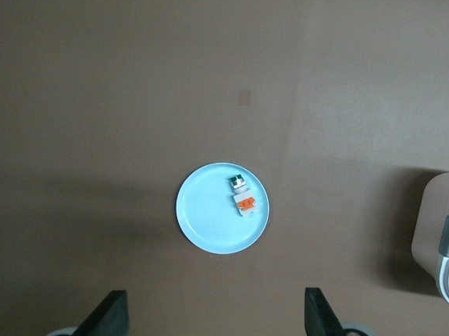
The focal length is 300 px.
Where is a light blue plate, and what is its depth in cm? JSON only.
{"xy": [212, 222], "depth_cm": 61.6}
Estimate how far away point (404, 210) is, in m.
0.603
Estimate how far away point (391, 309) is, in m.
0.628
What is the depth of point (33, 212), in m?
0.627
